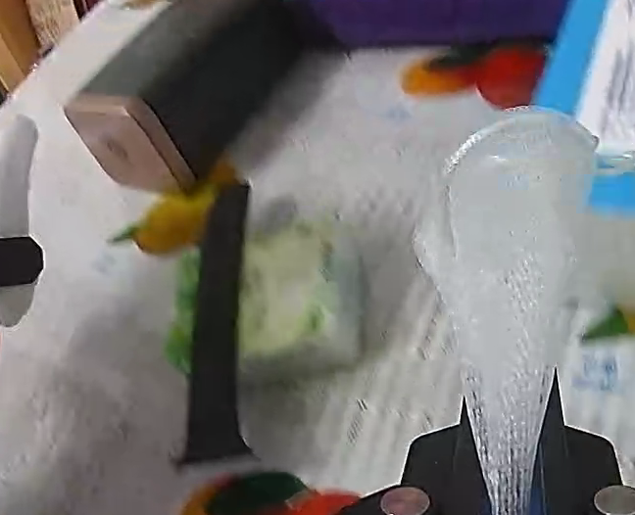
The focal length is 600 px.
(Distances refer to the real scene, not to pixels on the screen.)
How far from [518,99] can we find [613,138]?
118 mm

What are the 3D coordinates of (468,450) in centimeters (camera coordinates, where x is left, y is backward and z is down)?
(-2.3, -9.0, 3.1)

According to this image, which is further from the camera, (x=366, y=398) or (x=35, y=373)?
(x=35, y=373)

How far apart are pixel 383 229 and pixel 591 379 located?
0.361 ft

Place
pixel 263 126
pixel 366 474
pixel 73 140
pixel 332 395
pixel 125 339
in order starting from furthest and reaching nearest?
pixel 73 140, pixel 263 126, pixel 125 339, pixel 332 395, pixel 366 474

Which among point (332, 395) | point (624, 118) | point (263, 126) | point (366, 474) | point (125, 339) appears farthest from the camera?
point (263, 126)

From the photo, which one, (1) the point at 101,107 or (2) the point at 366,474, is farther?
(1) the point at 101,107

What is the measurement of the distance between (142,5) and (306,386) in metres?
0.46

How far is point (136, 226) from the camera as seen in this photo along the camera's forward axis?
32.3cm

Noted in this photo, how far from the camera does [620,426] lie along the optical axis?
16.6 cm

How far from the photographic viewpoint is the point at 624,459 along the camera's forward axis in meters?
0.16

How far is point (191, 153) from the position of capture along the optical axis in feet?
1.02

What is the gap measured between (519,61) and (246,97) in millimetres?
153

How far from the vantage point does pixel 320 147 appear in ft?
1.00

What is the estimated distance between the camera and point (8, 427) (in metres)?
0.27

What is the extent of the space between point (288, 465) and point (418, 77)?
0.690 feet

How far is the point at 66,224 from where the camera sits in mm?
354

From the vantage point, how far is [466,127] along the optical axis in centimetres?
27.6

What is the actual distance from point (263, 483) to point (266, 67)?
232 millimetres

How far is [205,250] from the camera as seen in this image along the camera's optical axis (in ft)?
0.84

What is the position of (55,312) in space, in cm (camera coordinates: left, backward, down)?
(14.6, -30.7, 3.0)

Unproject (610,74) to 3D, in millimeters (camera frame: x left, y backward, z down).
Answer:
(-97, -180, -63)

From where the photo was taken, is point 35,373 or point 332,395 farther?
point 35,373
